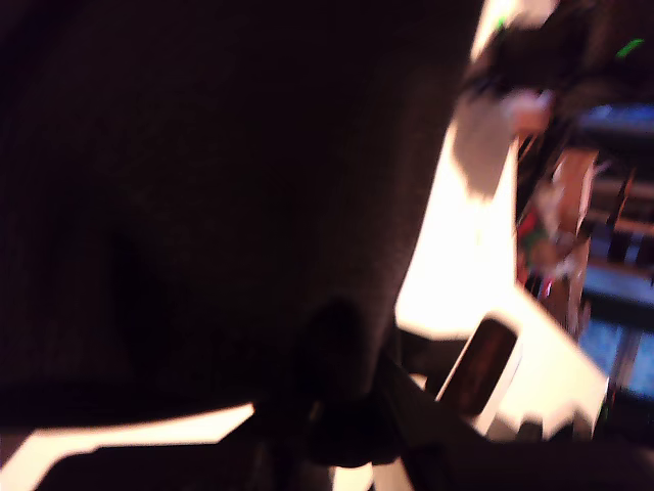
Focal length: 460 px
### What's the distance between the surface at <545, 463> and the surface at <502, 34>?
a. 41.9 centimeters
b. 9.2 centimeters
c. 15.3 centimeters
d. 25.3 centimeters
a

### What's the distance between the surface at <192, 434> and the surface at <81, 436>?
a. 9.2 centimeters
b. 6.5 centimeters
b

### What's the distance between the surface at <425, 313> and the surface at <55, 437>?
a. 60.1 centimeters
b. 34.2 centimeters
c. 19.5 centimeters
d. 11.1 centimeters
b

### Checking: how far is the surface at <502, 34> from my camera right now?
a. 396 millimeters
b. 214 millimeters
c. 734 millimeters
a

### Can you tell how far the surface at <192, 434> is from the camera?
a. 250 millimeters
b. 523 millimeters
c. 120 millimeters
a

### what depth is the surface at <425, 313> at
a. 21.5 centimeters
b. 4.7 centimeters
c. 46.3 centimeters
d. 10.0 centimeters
c

